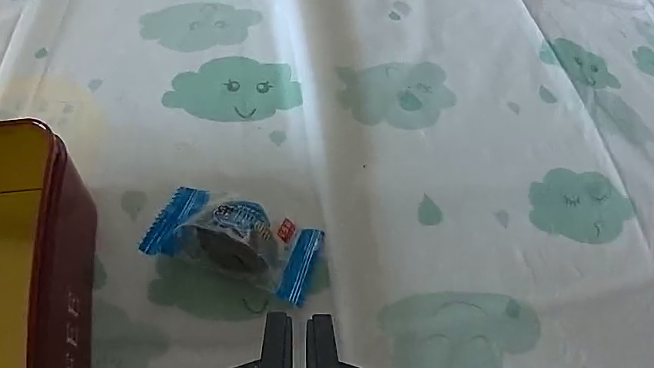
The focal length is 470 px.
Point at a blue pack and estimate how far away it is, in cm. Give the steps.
Location: (217, 231)
Edges: (159, 213), (313, 267)
Size in pixels = √((313 - 159)² + (267 - 213)²) = 163 px
Actual size ≈ 6.3 cm
Depth = focal length · actual size / size in pixels = 470 · 6.3 / 163 = 18.2 cm
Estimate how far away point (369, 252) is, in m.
0.189
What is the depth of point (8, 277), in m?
0.169
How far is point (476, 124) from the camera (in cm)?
23.0
